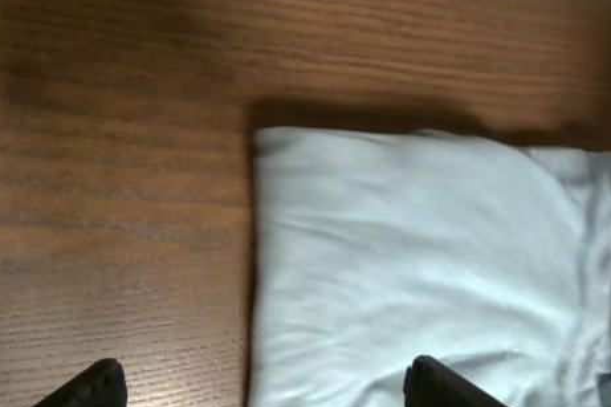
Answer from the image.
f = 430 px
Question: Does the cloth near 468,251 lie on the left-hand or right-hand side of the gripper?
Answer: right

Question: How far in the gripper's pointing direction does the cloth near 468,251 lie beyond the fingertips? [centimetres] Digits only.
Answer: 15.3

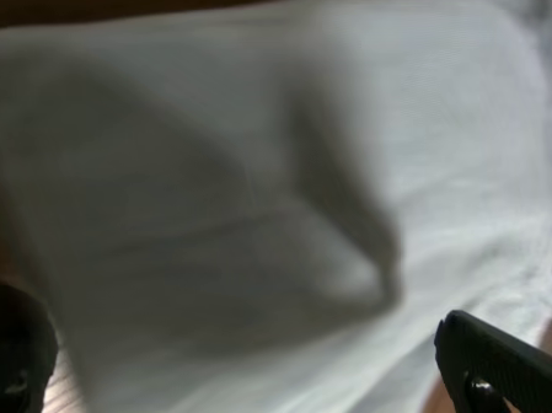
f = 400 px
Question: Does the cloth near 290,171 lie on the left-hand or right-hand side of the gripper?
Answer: right

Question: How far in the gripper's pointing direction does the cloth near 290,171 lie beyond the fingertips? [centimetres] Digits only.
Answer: 5.7

